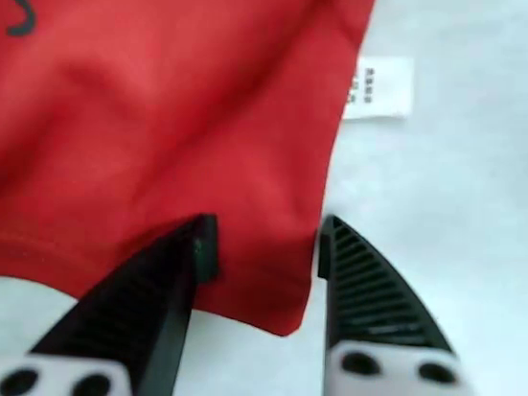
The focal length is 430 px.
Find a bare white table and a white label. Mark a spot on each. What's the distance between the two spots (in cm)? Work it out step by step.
Bare white table: pixel (468, 175), depth ≈ 11.7 cm
White label: pixel (377, 87), depth ≈ 11.2 cm
Difference in the image plane ≈ 3.5 cm
Depth difference = 11.7 - 11.2 = 0.5 cm
Straight-line distance = √(difference in the image plane² + depth difference²) = √(3.5² + 0.5²) = 3.5 cm
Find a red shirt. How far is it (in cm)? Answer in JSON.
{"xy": [142, 107], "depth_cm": 11.5}
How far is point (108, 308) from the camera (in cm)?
9.2
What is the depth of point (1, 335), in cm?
14.9
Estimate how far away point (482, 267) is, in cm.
12.7
